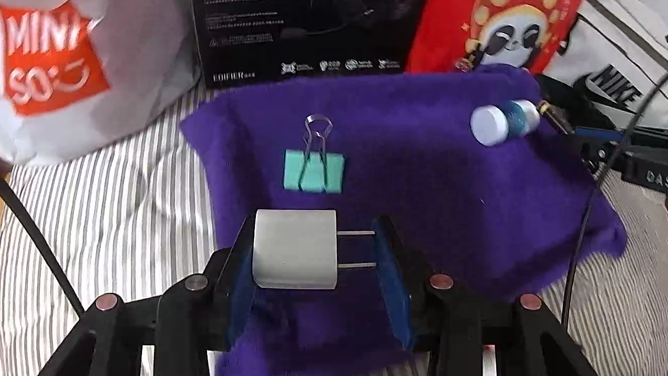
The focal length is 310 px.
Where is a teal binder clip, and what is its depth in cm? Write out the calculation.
Location: (310, 173)
Edges: (286, 151), (342, 154)
Span in pixels = sqrt((342 - 286)^2 + (154 - 151)^2) = 56 px
True span ≈ 3.9 cm
Distance from the camera = focal length * true span / span in pixels = 310 * 3.9 / 56 = 21.6 cm
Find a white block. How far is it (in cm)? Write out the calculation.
Location: (295, 243)
Edges: (253, 249), (336, 249)
Span in pixels = 336 - 253 = 83 px
True span ≈ 2.7 cm
Distance from the camera = focal length * true span / span in pixels = 310 * 2.7 / 83 = 10.1 cm
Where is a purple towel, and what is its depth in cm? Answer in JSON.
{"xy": [494, 216], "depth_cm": 22.0}
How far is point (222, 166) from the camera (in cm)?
19.4
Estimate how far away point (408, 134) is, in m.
0.264
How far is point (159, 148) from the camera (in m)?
0.240
